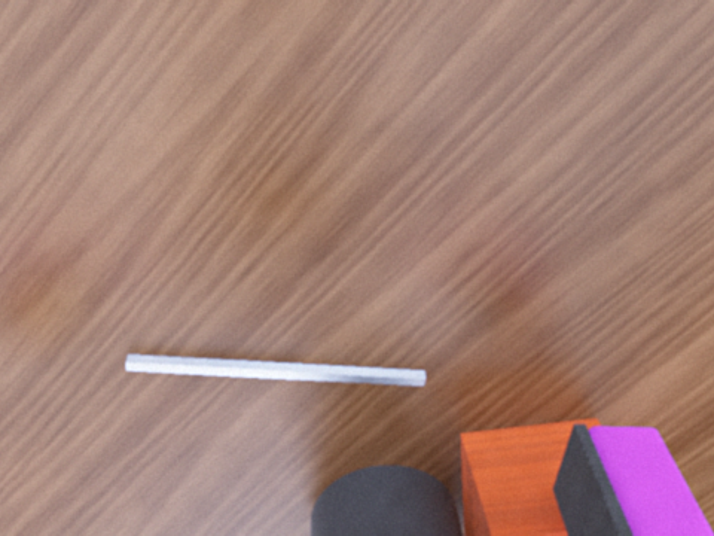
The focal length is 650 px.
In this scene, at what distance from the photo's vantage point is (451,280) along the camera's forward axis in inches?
5.23

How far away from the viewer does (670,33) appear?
11.4 centimetres

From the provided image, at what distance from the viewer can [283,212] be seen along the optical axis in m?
0.124

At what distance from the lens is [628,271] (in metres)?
0.135

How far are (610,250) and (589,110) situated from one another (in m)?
0.030

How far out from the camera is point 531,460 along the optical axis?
141mm

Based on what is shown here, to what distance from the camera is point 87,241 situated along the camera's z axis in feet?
0.407

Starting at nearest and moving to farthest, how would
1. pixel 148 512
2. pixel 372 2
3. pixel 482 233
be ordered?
pixel 372 2 → pixel 482 233 → pixel 148 512

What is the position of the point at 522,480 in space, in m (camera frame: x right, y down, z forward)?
(0.034, 0.044, 0.136)

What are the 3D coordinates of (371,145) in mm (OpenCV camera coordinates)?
(3, -22, 119)

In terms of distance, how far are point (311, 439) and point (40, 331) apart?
6.3 centimetres

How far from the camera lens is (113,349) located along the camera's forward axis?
0.443 ft

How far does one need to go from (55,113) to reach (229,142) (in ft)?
0.100

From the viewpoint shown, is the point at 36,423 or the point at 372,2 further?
the point at 36,423

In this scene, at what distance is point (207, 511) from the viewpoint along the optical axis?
0.516 ft
